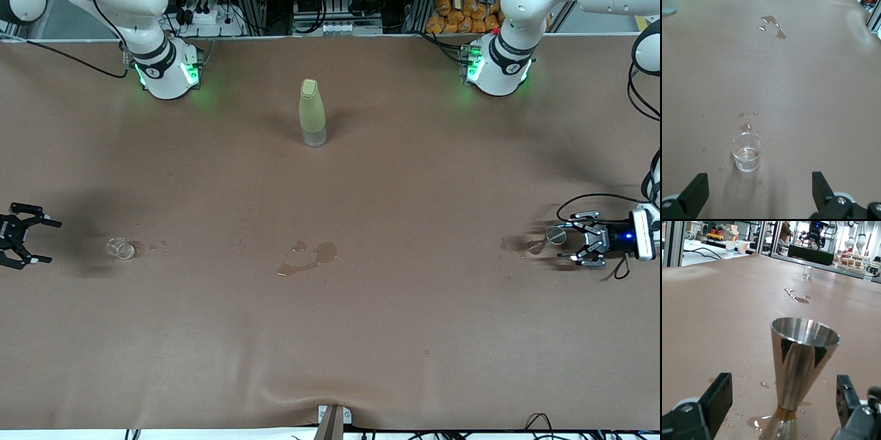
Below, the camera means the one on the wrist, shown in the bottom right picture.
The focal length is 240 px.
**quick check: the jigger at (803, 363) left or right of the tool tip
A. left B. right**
B

